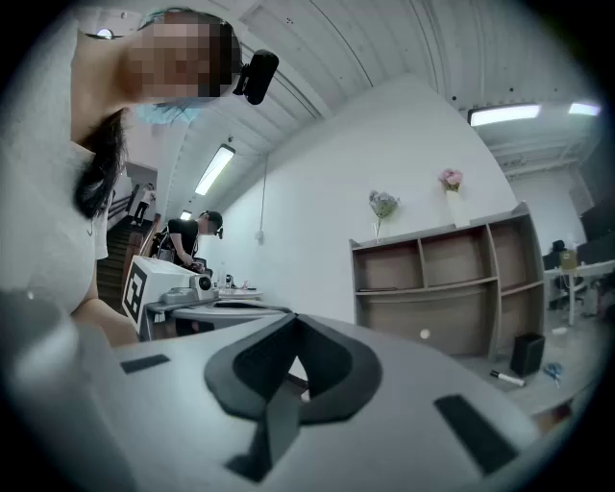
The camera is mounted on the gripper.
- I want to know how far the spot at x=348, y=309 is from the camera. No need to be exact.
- roughly 0.8m
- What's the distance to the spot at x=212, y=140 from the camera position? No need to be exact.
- roughly 1.5m
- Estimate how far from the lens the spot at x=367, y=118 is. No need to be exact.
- roughly 0.9m
